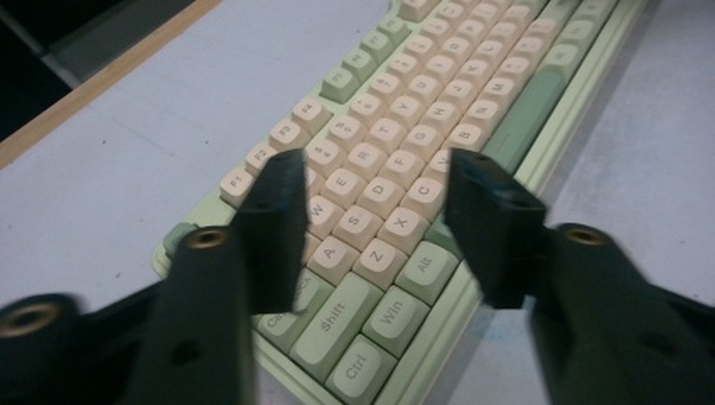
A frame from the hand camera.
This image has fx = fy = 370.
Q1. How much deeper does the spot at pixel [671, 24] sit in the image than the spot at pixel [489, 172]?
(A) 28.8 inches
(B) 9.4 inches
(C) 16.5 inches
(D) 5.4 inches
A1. D

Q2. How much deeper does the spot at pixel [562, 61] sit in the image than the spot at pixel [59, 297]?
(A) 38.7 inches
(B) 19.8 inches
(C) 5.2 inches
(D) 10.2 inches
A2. C

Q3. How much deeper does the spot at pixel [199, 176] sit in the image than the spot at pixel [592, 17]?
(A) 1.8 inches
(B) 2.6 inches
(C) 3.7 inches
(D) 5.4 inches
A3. A

